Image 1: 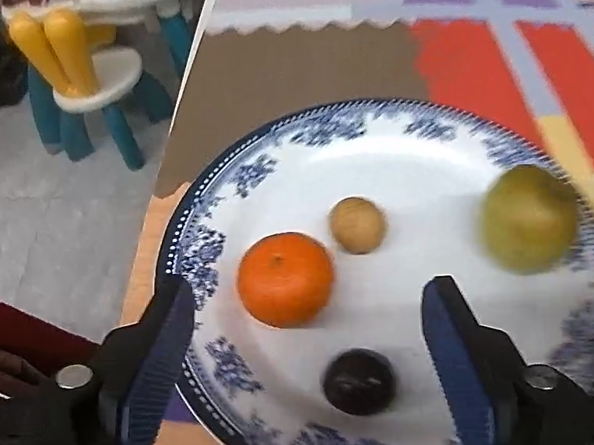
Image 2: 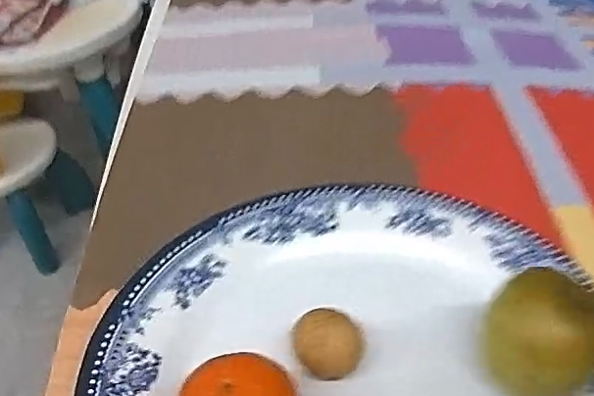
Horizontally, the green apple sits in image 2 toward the right.
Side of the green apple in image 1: right.
